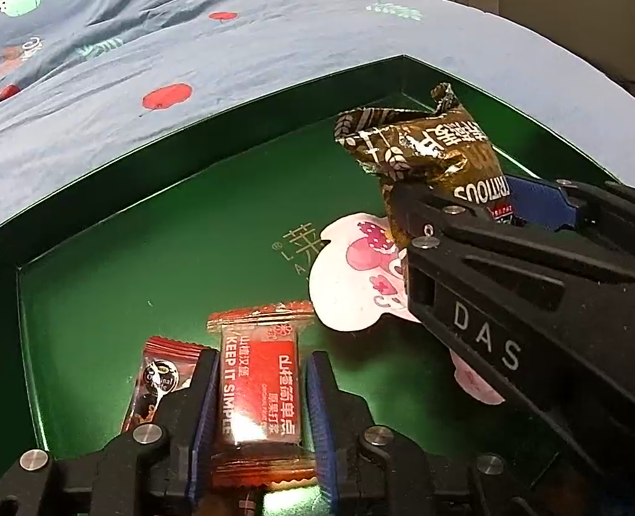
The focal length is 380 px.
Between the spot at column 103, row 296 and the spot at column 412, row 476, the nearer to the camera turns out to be the spot at column 412, row 476.
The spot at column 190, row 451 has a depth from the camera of 6.8 cm.
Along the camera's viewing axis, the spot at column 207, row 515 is 8.7 cm out.
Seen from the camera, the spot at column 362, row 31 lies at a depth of 36.3 cm.
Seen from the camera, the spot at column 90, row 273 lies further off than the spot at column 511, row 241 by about 8.4 cm.
